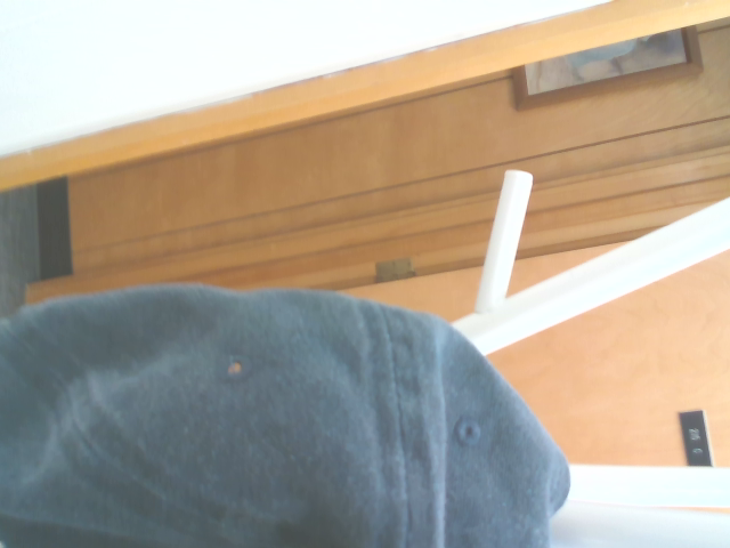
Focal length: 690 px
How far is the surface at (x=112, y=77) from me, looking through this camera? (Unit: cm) 64.0cm
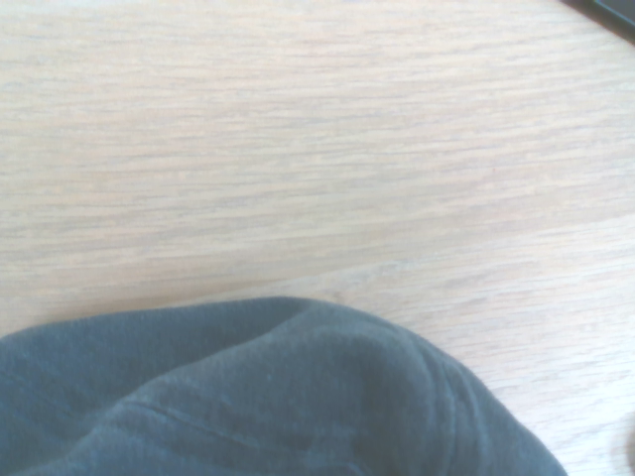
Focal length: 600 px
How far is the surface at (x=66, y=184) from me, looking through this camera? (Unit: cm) 21.2cm
